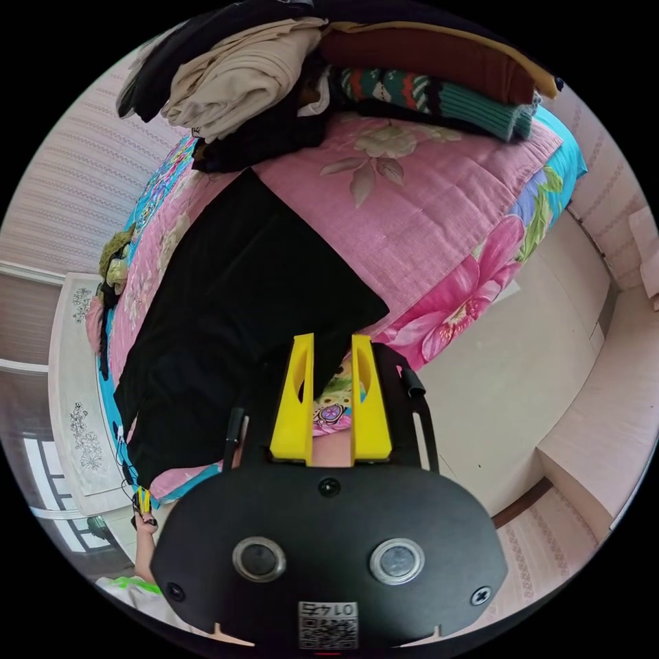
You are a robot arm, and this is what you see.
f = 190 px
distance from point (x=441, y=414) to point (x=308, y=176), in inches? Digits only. 30.5
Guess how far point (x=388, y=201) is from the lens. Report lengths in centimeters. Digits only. 16.2
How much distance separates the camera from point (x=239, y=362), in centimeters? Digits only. 22.2
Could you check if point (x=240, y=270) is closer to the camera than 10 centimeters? No
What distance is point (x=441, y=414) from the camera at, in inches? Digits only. 24.0
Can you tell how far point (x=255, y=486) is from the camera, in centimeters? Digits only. 4.3
